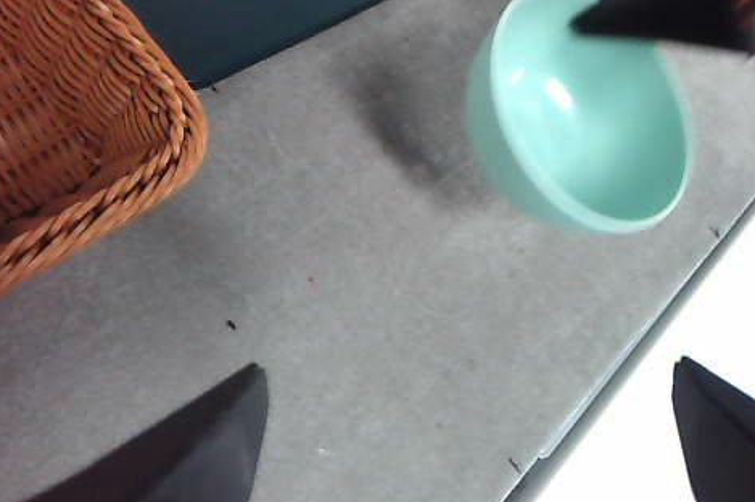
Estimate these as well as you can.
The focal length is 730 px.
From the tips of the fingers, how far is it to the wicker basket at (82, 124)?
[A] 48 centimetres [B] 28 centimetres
[B] 28 centimetres
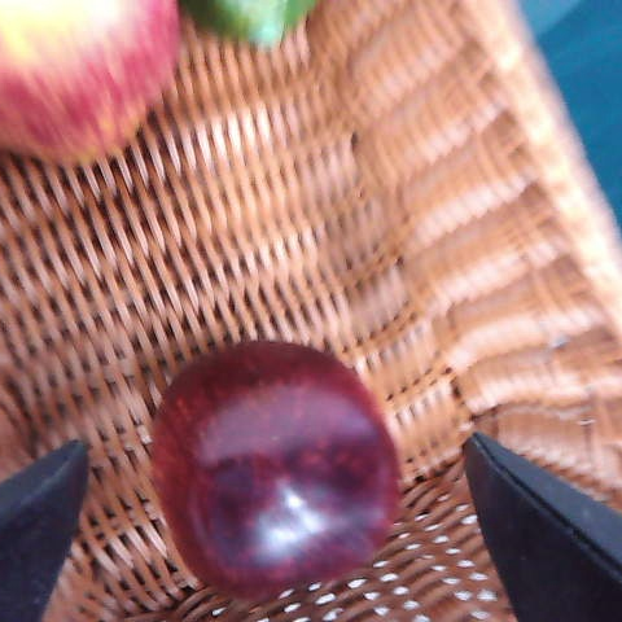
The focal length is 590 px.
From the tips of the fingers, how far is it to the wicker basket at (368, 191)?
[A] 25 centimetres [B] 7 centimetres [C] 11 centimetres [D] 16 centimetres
[C] 11 centimetres
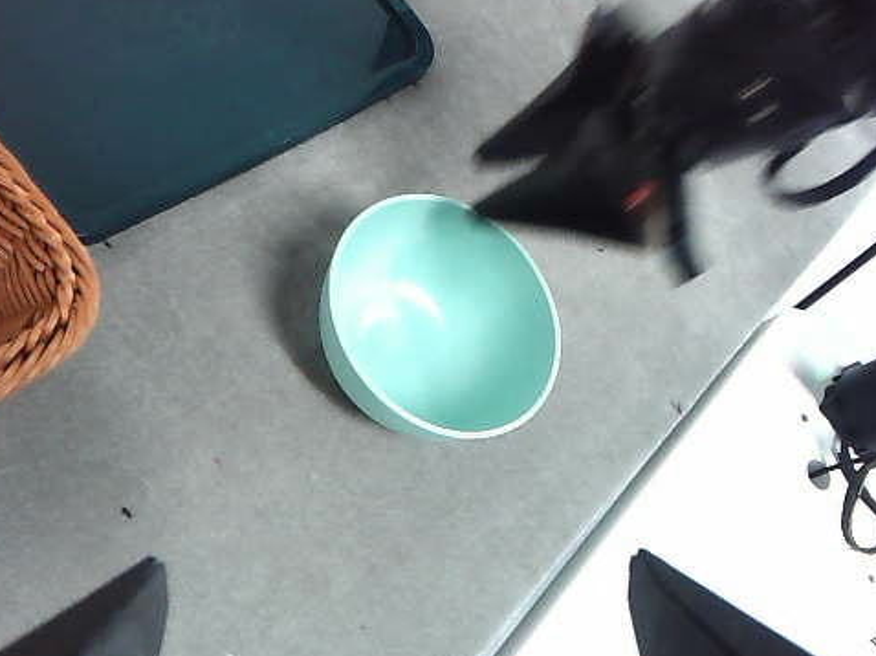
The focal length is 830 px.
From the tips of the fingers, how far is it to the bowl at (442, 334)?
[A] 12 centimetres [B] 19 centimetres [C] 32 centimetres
[C] 32 centimetres
